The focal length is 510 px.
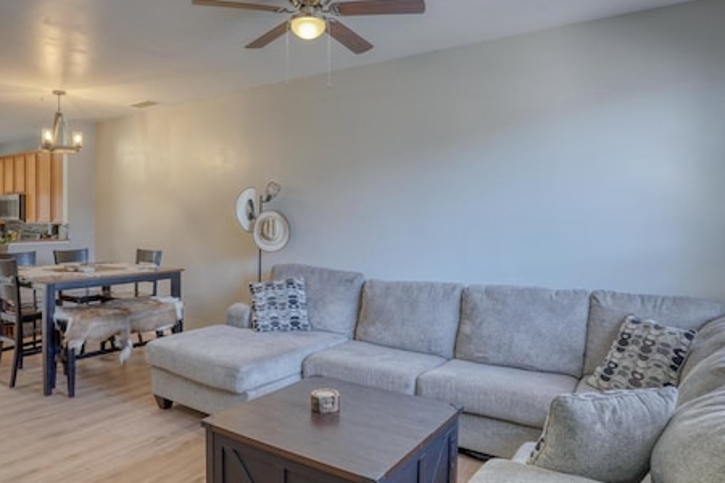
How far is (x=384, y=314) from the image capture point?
3941mm

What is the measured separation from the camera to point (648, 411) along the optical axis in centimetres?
167

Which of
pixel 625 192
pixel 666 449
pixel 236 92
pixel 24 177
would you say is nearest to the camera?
pixel 666 449

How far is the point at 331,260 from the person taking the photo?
15.3 ft

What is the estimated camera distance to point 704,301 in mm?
3187

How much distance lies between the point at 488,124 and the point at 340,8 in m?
1.80

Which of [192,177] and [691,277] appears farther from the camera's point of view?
[192,177]

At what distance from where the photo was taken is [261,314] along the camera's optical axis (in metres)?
4.06

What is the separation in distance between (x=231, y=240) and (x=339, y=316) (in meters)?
1.76

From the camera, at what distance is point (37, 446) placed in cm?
297

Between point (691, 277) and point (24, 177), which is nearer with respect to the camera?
point (691, 277)

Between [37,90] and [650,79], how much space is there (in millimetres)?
5180

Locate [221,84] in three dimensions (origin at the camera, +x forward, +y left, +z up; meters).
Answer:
(4.89, 1.40, 1.56)

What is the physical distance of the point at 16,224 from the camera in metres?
7.40

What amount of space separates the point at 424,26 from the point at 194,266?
358 cm

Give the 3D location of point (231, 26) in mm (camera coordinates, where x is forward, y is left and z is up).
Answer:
(3335, 891, 1455)

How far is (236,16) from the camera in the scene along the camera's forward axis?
3168 mm

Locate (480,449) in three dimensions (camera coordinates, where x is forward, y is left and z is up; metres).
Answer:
(3.10, -0.66, -1.19)

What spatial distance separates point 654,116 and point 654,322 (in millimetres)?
1282

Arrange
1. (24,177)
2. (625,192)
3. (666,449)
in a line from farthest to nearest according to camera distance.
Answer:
(24,177) > (625,192) > (666,449)

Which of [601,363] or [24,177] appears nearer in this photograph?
[601,363]

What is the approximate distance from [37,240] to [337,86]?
188 inches

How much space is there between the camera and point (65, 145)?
460cm
